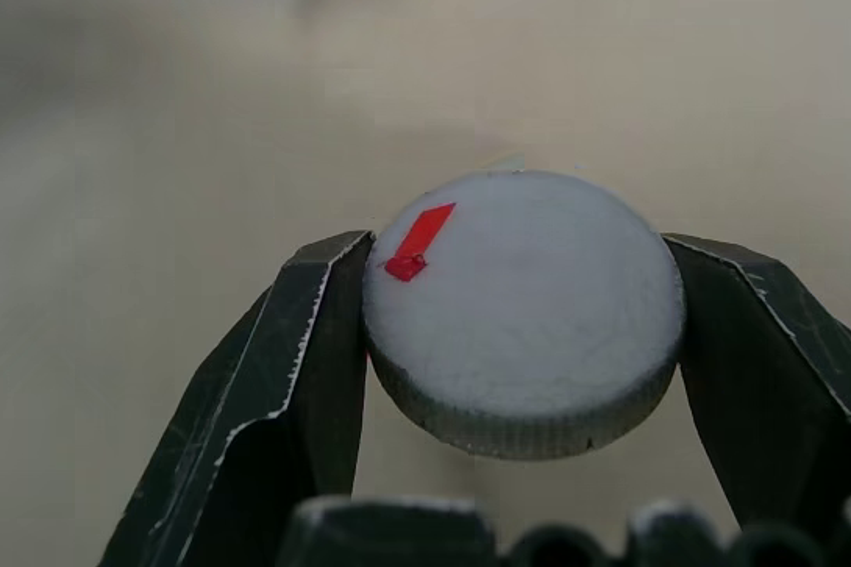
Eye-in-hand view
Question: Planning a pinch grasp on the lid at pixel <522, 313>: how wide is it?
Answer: 1.7 inches

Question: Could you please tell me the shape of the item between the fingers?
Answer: It is round, like a short, flat disc.

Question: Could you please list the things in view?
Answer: White cap, red mark, dark gripper fingers, plain beige surface

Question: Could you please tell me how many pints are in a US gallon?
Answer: There are eight pints in a US gallon.

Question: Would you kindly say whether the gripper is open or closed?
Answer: Partly open, around an object

